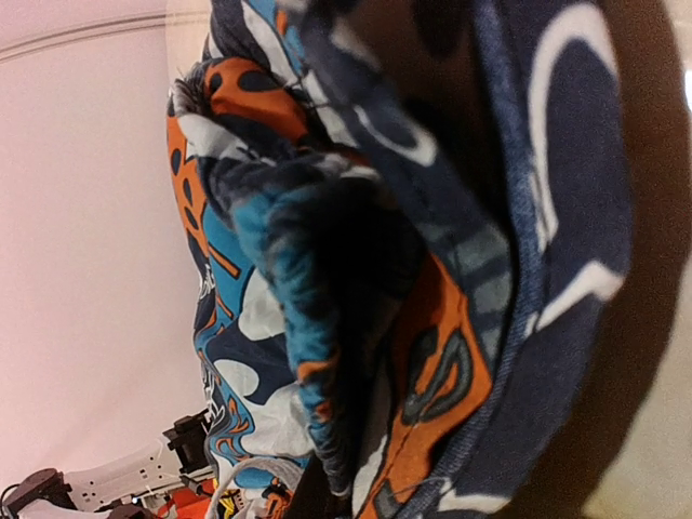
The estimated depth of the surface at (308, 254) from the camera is 73mm.
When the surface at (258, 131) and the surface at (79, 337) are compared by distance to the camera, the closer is the surface at (258, 131).
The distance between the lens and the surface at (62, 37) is 480mm.
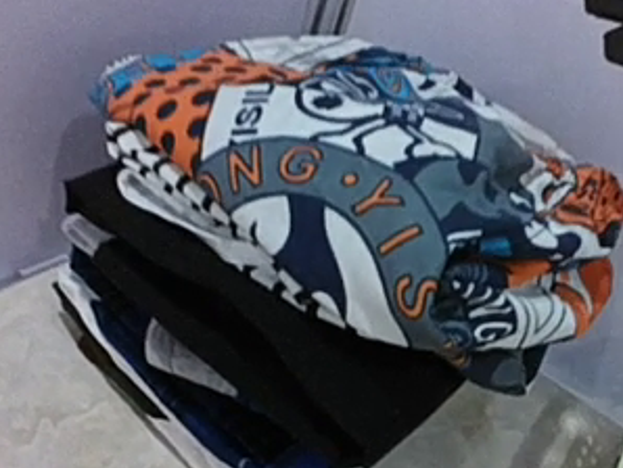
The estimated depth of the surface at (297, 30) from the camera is 633mm.
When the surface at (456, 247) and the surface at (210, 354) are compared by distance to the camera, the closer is the surface at (456, 247).
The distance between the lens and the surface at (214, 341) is 325mm.
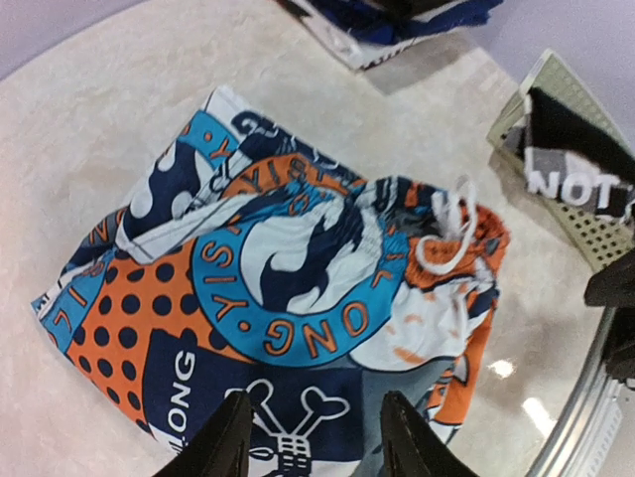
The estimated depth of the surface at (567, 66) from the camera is 362mm.
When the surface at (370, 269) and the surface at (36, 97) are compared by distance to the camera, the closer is the surface at (370, 269).
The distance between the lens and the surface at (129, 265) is 193mm.
